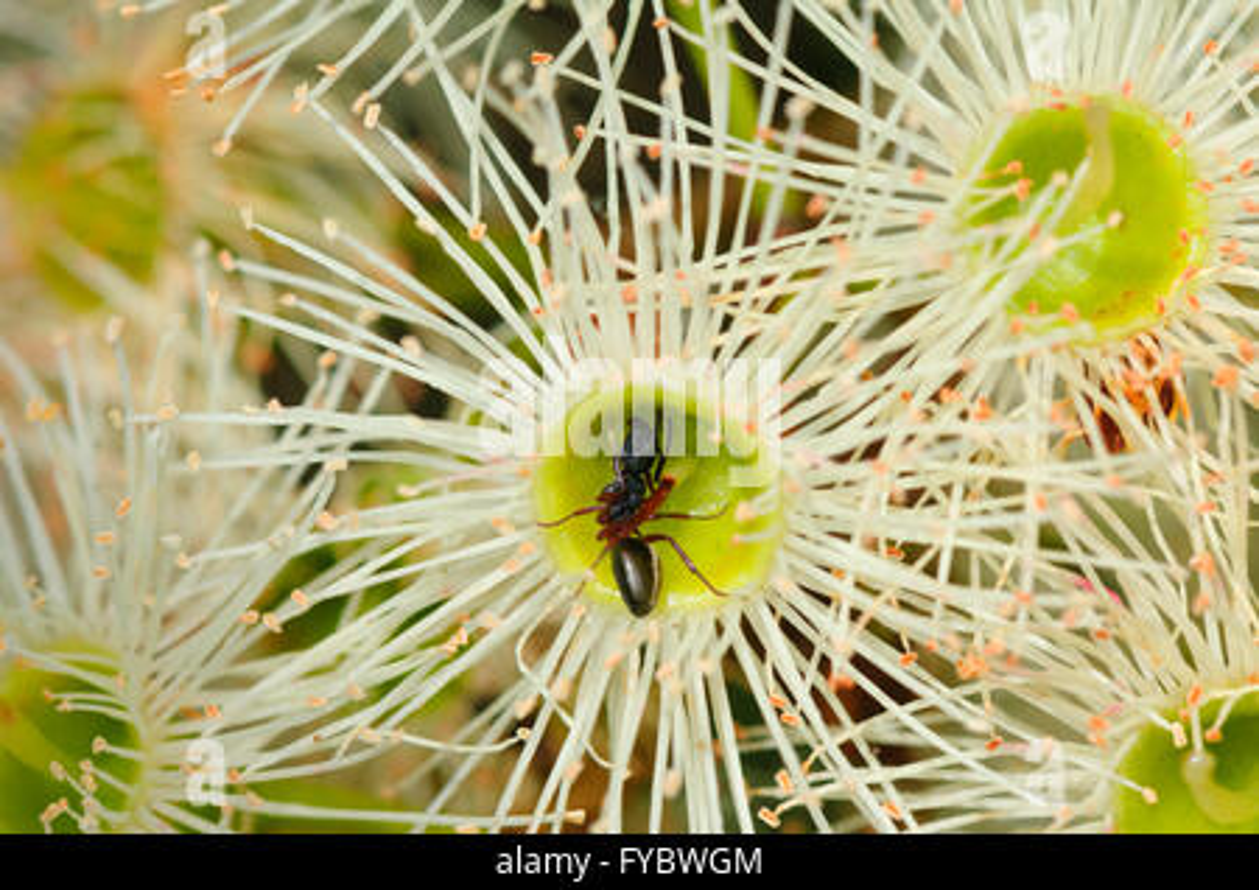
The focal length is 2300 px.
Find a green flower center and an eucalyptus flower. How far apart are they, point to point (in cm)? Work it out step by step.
Green flower center: at (698, 493), depth ≈ 8.0 cm
Eucalyptus flower: at (544, 446), depth ≈ 8.0 cm
Offset across the image ≈ 0.6 cm
Depth offset = 8.0 - 8.0 = 0.0 cm
Distance = √(offset across the image² + depth offset²) = √(0.6² + 0.0²) = 0.6 cm
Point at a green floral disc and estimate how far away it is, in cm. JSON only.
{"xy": [1100, 214], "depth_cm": 7.7}
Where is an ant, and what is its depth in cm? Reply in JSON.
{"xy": [633, 513], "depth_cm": 7.8}
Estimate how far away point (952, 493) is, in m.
0.078
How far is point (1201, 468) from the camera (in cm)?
8.0
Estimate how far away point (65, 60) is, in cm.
8.7
